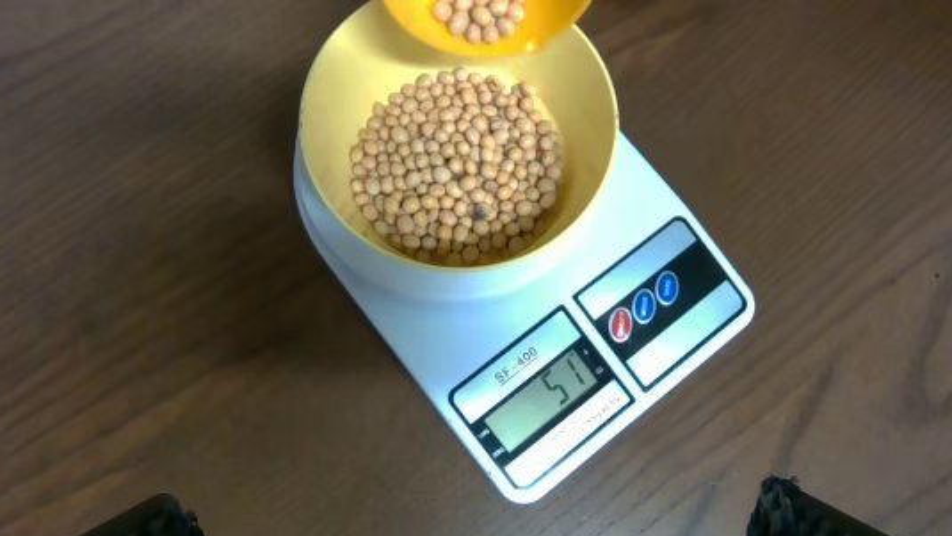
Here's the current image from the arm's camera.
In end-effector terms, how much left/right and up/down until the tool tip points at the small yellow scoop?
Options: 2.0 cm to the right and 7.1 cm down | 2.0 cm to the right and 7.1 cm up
2.0 cm to the right and 7.1 cm up
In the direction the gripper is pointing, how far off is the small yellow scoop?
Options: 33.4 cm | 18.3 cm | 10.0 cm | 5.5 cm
18.3 cm
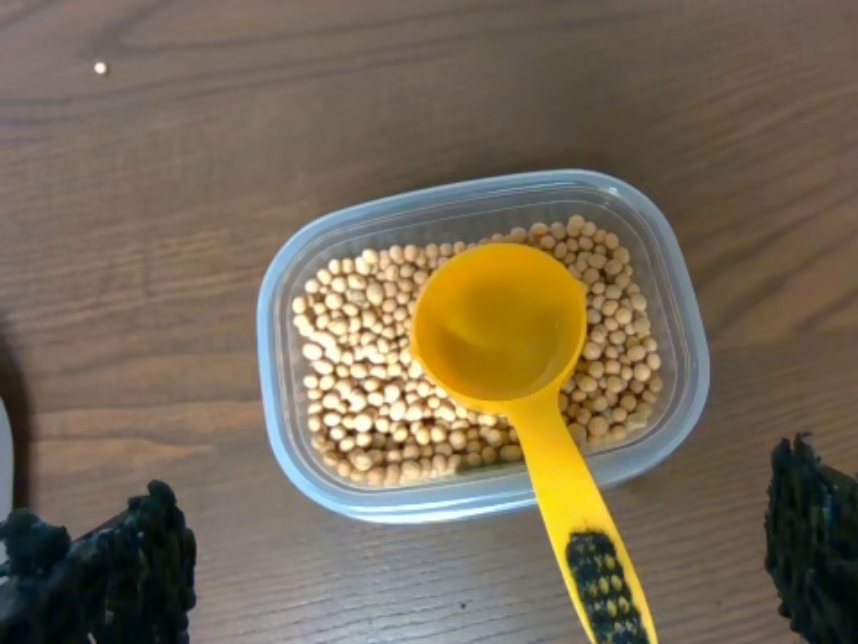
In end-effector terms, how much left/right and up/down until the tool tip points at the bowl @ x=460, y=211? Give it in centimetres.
0.0 cm to the right and 1.5 cm up
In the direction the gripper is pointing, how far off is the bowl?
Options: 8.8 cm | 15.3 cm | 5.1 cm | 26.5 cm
15.3 cm
